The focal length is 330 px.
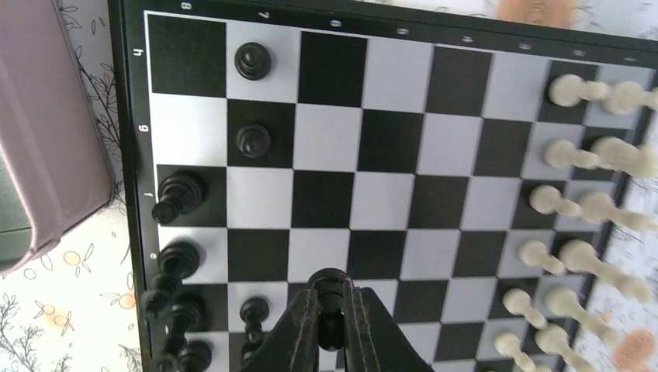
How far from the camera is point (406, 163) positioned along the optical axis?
0.569 ft

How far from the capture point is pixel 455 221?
188mm

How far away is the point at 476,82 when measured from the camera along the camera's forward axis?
0.548 feet

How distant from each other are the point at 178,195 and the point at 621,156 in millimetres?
226

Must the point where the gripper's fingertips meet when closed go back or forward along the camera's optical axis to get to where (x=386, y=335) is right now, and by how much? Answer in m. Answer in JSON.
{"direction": "back", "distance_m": 0.030}

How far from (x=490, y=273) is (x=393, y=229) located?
73mm

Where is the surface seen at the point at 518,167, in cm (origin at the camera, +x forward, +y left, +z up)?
(18.5, -10.5, 1.2)

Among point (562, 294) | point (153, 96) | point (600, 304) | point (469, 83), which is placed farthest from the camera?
point (600, 304)

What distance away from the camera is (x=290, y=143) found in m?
0.161

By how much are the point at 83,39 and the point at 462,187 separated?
199mm

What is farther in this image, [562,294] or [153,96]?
[562,294]

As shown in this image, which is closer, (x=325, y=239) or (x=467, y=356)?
(x=325, y=239)

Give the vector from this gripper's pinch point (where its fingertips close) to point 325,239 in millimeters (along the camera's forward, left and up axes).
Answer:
(83, 5, 7)

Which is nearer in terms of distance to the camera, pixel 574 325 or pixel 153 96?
pixel 153 96

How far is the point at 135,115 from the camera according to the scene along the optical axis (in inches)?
5.74

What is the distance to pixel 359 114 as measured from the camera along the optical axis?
6.38 inches

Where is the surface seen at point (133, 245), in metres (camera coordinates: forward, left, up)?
(0.164, 0.098, -0.028)

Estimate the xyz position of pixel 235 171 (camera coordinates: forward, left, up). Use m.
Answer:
(0.160, 0.046, 0.008)

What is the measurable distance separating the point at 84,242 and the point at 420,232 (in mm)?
181

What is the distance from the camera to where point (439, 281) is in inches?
7.81

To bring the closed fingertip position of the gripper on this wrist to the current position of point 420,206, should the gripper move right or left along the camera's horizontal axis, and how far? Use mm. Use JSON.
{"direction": "right", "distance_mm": 47}

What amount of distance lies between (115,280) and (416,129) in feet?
0.599

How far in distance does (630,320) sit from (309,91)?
0.305 m

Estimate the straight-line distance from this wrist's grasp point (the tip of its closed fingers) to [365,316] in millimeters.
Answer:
23

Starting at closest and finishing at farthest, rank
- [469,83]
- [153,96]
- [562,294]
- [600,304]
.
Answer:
[153,96]
[469,83]
[562,294]
[600,304]

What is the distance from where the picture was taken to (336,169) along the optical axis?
0.168 metres

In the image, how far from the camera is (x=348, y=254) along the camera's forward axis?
183 mm
